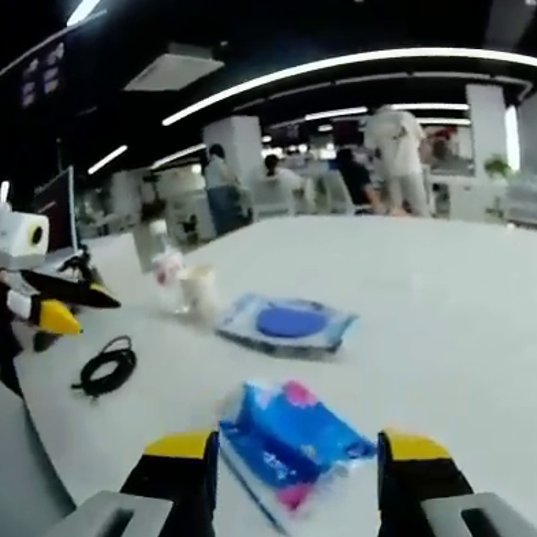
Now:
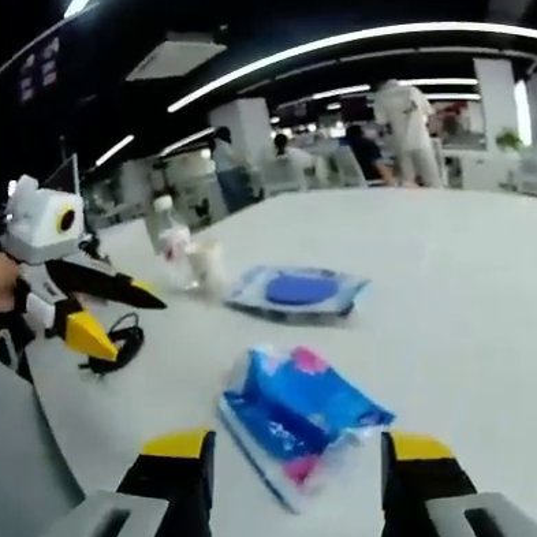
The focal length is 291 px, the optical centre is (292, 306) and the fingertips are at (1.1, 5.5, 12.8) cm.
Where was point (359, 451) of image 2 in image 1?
[347, 481]
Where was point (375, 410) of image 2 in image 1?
[360, 443]
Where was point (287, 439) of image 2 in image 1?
[280, 468]
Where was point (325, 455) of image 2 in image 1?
[317, 484]
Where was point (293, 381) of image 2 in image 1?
[285, 414]
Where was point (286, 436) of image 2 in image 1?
[279, 466]
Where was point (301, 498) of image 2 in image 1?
[293, 522]
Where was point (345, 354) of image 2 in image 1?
[333, 388]
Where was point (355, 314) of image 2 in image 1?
[343, 351]
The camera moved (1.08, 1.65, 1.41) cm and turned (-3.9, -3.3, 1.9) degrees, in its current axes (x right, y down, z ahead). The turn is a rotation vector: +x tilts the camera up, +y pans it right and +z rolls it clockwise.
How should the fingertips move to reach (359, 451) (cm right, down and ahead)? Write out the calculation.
Same point in image 1: (347, 481)
Lens distortion: too large to triangulate
Depth by eye: about 19.5 cm
Right of the camera: about 5.1 cm
Down from the camera: about 10.9 cm
Offset = (right, down, depth) - fingertips = (5.1, 10.9, 19.5) - (1.1, 5.5, 12.8) = (4.0, 5.4, 6.7) cm
Would the fingertips close on that exact spot? no
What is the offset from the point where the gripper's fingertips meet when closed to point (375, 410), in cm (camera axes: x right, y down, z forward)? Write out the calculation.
Same point in image 1: (360, 443)
Lens distortion: too large to triangulate
Depth by eye: about 21.5 cm
Right of the camera: about 6.6 cm
Down from the camera: about 8.3 cm
Offset = (right, down, depth) - fingertips = (6.6, 8.3, 21.5) - (1.1, 5.5, 12.8) = (5.5, 2.8, 8.7) cm
Would the fingertips close on that exact spot? no
